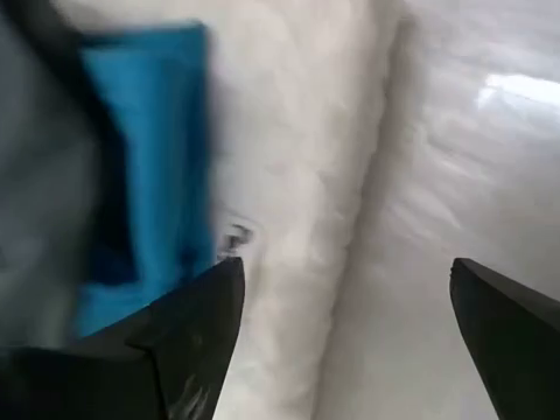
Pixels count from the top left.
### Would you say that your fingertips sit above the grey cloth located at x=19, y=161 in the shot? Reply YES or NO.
NO

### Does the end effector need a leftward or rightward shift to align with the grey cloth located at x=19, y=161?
left

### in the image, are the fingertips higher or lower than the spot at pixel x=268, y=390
higher

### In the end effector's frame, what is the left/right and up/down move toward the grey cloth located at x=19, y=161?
left 10.8 centimetres; up 2.7 centimetres

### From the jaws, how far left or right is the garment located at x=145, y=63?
left 6.3 centimetres

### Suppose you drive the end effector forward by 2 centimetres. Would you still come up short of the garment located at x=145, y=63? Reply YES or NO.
YES

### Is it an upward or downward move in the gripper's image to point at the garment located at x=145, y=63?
up

